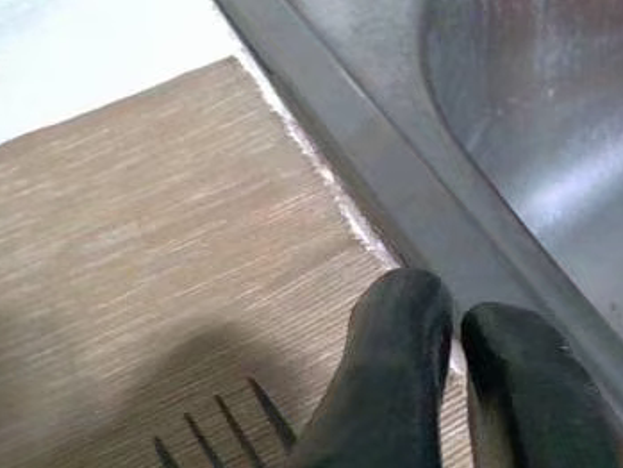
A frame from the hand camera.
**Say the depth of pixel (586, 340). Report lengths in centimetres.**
About 16.3 cm.

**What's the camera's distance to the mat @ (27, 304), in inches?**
Estimated at 7.7 in.

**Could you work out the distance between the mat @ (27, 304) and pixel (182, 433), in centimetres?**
It comes to 6.0 cm.

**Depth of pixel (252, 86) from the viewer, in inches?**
That's 9.2 in.

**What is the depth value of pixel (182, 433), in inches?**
Looks like 6.5 in.

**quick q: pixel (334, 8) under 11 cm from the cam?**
Nope

